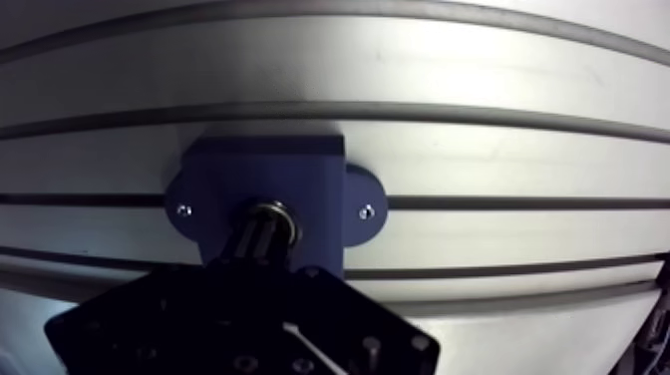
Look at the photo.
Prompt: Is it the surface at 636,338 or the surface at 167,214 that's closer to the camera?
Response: the surface at 167,214

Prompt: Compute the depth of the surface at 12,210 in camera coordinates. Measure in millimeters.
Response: 210 mm

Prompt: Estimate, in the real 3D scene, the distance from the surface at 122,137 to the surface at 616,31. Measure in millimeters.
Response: 275 mm

